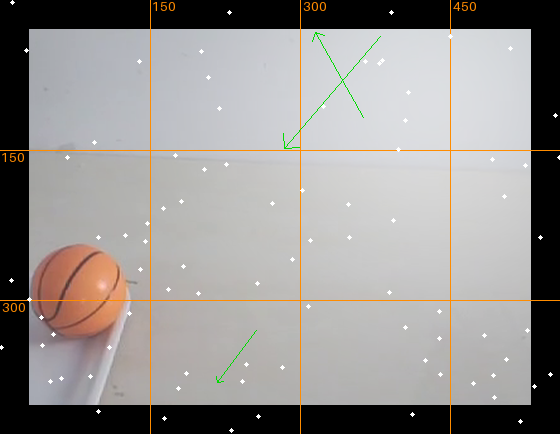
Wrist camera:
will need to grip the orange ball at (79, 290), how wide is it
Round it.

Roughly 6 centimeters.

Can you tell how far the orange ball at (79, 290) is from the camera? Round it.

38 centimeters.

